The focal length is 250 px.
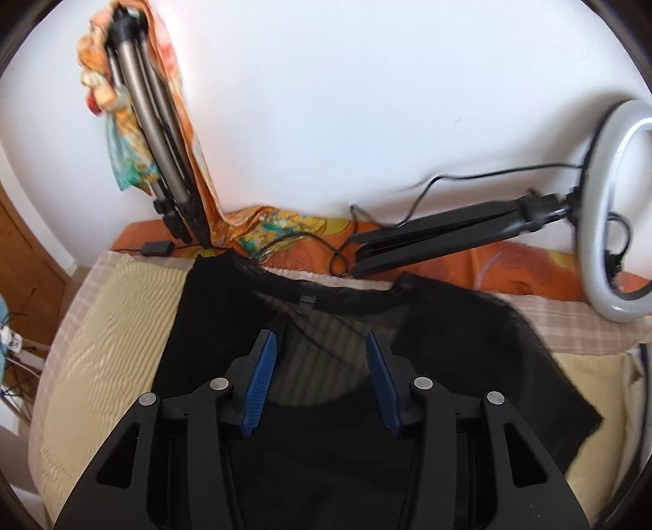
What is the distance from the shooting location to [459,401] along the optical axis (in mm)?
65

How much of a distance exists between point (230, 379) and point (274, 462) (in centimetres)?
8.9

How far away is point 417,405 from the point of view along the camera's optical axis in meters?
0.067

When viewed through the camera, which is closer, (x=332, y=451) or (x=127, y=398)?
(x=332, y=451)

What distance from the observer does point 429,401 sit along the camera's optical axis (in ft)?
0.212

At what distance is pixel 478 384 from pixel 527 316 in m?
0.081

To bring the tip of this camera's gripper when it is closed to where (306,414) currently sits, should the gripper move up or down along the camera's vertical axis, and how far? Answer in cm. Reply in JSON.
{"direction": "down", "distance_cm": 5.1}

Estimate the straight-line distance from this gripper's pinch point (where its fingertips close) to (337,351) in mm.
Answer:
32

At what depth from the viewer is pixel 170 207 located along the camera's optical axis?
232 millimetres

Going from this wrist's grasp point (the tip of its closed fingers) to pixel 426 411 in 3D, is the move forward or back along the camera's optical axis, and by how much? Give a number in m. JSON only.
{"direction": "back", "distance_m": 0.068}

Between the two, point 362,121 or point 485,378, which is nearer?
point 485,378

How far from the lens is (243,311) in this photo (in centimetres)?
18.6

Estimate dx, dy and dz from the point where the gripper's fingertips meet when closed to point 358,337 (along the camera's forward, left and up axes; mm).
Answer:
(31, -23, -8)

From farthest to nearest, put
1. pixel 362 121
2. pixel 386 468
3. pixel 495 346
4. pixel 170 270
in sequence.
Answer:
pixel 170 270
pixel 362 121
pixel 495 346
pixel 386 468

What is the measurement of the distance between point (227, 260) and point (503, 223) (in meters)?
0.223

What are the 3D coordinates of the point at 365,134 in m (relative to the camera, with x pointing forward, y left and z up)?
(0.178, -0.035, 0.107)

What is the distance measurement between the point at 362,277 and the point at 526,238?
186 millimetres

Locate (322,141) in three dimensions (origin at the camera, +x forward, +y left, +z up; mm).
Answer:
(191, -1, 107)

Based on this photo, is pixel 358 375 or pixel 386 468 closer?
pixel 386 468

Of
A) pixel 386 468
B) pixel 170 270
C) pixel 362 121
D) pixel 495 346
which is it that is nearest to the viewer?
pixel 386 468

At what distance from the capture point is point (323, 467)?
0.365 ft

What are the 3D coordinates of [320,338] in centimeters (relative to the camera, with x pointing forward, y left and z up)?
(16.3, 0.1, -4.6)

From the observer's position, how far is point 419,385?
0.237 ft

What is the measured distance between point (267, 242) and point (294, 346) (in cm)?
12.1

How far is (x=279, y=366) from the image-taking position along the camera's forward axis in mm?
155

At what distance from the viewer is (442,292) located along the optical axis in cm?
16.5

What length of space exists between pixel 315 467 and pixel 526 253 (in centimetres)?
26.1
